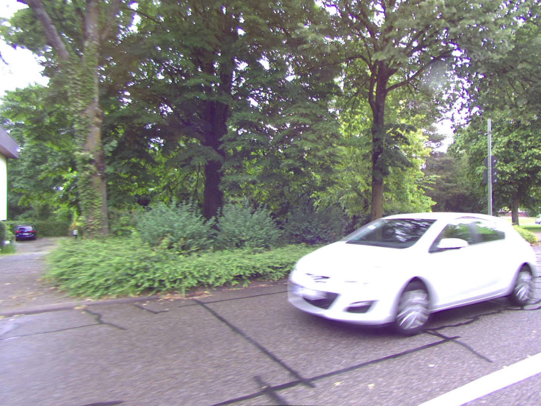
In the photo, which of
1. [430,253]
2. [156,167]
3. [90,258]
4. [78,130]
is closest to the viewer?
[430,253]

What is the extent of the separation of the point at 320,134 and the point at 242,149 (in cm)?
384

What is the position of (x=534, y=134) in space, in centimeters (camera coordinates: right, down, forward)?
(1948, -485, 2353)

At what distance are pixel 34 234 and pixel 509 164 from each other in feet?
151

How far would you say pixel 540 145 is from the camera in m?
23.6

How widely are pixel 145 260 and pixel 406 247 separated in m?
4.61

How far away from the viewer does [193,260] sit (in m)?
6.84

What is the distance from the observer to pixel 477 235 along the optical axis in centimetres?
466

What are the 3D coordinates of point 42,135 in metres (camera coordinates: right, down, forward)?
(-8.66, -2.45, 13.19)

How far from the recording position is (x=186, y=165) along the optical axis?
10442 millimetres

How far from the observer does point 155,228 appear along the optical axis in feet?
24.2

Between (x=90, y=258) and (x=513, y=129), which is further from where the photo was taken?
(x=513, y=129)

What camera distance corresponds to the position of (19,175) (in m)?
38.6

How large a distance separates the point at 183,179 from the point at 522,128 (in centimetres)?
2483

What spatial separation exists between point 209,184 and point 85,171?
6.47 m

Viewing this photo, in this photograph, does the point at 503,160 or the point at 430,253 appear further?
the point at 503,160

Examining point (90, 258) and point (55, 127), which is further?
point (55, 127)

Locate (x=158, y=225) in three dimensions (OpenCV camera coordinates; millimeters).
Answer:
(-2441, 466, 7426)

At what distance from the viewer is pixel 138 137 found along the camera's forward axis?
11.8 m

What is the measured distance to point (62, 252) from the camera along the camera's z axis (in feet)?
22.1

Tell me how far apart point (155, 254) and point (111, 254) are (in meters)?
0.83

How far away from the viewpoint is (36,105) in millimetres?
13489

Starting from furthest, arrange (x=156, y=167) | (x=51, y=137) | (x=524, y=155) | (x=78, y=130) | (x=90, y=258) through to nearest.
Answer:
(x=524, y=155) > (x=156, y=167) > (x=51, y=137) > (x=78, y=130) > (x=90, y=258)
